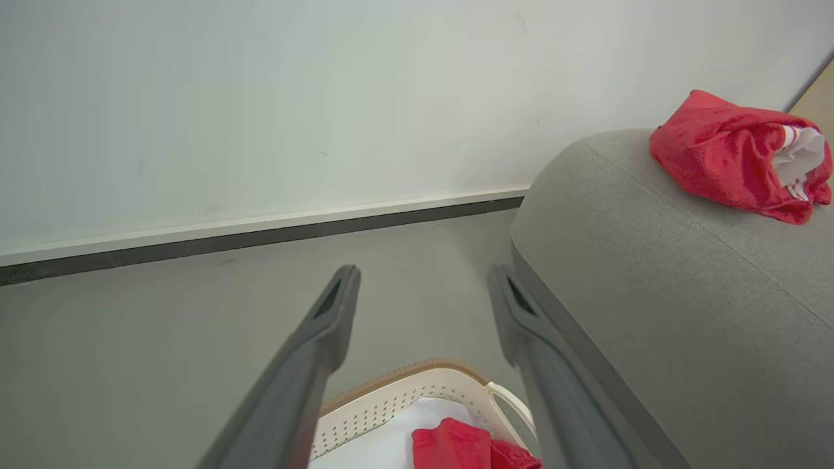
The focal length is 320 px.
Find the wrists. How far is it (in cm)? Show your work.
Pixel: (736, 156)
Edge pixels: (730, 206), (757, 108)
Apparent size = √((757 - 730)² + (206 - 108)²) = 102 px
Actual size ≈ 11.4 cm
Distance from the camera = focal length × actual size / apparent size = 320 × 11.4 / 102 = 35.8 cm
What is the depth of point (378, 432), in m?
0.398
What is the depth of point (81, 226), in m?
0.488
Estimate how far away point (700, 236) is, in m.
0.364
